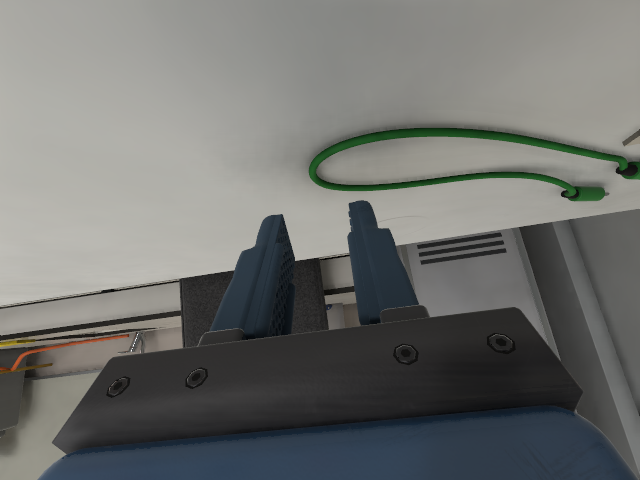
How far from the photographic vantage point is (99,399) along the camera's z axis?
63 mm

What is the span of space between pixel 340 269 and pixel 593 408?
1.308m

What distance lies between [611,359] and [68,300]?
6.831ft

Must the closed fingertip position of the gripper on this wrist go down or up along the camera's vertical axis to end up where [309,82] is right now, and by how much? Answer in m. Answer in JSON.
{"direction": "up", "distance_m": 0.050}

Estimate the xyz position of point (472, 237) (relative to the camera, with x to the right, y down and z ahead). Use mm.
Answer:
(656, -11, 1293)

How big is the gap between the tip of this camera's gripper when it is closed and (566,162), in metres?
0.170

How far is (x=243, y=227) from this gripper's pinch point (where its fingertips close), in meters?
0.102

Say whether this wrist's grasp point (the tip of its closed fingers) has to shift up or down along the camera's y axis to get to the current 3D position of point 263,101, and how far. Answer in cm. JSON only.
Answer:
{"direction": "up", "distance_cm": 4.6}

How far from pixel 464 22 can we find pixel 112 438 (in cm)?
13.3

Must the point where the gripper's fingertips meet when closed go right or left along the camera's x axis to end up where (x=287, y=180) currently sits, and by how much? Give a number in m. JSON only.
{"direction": "left", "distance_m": 0.018}

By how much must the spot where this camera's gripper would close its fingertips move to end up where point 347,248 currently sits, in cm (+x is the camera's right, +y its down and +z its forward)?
(3.2, 1.4, 19.7)

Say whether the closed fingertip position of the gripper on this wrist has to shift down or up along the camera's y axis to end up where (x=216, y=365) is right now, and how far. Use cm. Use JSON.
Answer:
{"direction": "down", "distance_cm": 3.1}

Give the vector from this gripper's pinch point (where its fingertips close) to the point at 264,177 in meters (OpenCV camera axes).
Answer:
(-0.030, -0.030, 0.009)

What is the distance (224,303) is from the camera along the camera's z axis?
3.80 inches

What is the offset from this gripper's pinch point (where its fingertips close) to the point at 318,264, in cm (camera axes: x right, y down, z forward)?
(-0.4, 7.4, 70.3)

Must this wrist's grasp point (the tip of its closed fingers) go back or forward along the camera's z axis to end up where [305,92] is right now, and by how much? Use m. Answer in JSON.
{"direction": "back", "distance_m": 0.047}

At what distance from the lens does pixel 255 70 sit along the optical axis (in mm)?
95

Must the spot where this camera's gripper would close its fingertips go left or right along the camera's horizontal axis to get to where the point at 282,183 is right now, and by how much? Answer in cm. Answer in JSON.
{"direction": "left", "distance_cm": 2.2}

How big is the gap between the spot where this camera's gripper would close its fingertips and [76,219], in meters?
0.153

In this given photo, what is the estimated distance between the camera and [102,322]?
1.025 metres
